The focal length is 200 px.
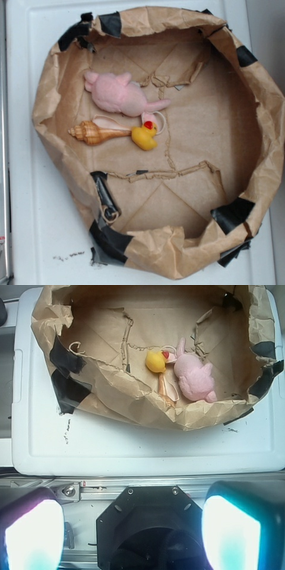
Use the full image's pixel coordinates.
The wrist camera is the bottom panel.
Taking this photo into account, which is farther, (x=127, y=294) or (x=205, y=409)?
(x=127, y=294)

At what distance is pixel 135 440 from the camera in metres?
0.278

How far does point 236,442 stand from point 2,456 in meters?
0.345

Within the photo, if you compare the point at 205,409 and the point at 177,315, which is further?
the point at 177,315

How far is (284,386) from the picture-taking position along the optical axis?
0.972ft

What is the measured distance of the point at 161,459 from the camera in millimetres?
277

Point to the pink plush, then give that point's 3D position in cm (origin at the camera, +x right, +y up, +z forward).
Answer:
(196,376), at (6.8, 6.5, 25.4)

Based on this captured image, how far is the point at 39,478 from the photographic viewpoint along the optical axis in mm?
271

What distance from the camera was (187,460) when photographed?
0.916 ft

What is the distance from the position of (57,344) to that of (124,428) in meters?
0.141

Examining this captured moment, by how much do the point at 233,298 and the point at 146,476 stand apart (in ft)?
0.904

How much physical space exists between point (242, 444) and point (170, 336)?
19.0cm

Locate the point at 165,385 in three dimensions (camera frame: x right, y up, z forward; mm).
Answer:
(33, 60, 284)

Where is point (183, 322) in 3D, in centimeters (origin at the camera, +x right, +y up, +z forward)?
(6.2, 15.9, 29.5)

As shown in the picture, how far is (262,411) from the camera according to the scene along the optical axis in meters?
0.291

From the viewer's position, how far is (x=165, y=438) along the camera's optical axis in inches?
11.03

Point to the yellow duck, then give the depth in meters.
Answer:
(156, 361), 0.262 meters

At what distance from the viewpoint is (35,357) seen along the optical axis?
278 millimetres
